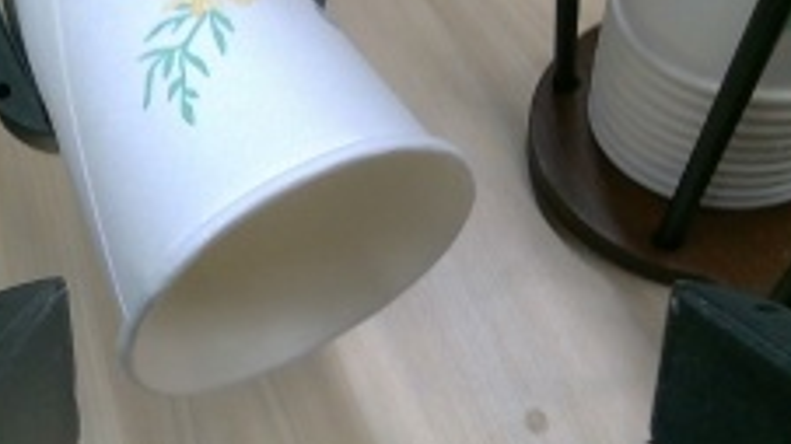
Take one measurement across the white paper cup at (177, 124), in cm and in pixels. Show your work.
Real size ≈ 5.0 cm
Edge pixels: (66, 159), (367, 65)
Size in pixels = √((367 − 66)² + (159 − 65)²) = 315 px
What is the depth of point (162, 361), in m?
0.134
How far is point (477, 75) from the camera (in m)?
0.267
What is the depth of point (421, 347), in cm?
21.9
